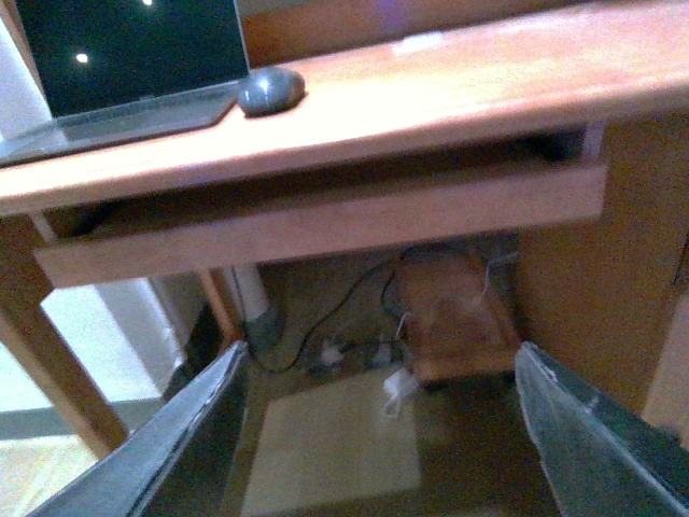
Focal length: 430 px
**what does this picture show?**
A low view of a wooden desk with a laptop and a mouse on top, cables in the shadowy space underneath, and gripper fingers at the bottom edge.

**How far back from the lens is the surface at (289, 383)?**
Around 109.1cm.

**How far back from the lens is the mouse @ (269, 91)?**
Approximately 42.0cm.

**closest to cam between the surface at (280, 83) and the surface at (432, 122)?**
Should be the surface at (432, 122).

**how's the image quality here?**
Soft and blurry, dark under the desk

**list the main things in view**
Desk, laptop, mouse, cables, gripper fingers

